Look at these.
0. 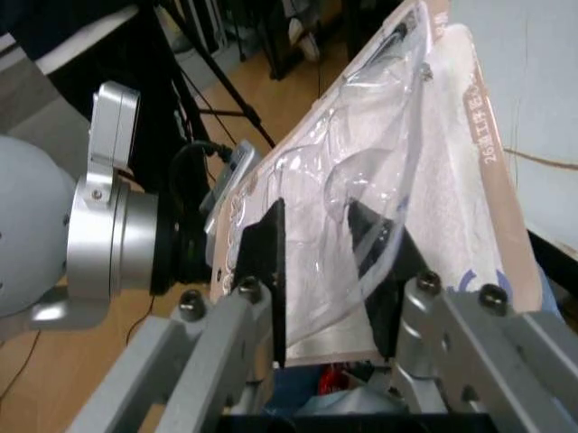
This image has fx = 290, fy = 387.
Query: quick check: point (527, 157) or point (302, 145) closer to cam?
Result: Point (302, 145)
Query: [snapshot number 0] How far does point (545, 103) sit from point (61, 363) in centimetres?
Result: 175.3 cm
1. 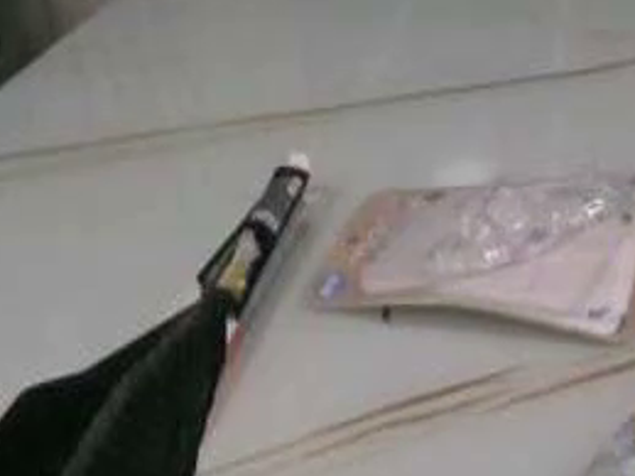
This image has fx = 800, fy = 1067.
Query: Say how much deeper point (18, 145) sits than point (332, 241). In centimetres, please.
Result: 23.1 cm
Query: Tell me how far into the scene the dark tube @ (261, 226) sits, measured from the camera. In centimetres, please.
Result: 46.2 cm
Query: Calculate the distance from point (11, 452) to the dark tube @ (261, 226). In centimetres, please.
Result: 37.1 cm
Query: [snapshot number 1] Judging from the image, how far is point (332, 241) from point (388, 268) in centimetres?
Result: 5.3 cm
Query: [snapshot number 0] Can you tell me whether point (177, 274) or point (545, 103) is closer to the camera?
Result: Point (177, 274)
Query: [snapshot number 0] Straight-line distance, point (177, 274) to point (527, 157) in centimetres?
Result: 32.1 cm
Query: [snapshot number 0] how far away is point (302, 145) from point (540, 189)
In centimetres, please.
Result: 22.0 cm
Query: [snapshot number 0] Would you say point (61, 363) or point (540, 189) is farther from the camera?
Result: Point (61, 363)
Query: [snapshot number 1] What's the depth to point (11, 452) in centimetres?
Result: 9.1 cm
